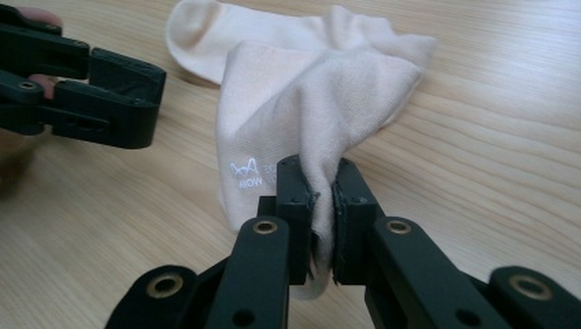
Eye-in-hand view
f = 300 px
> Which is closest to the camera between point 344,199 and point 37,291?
Closer: point 344,199
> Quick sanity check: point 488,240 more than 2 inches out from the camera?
Yes
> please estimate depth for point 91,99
About 4.9 inches from the camera.
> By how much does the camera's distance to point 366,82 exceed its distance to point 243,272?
About 2.0 inches.
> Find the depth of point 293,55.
It's about 6.3 inches away.
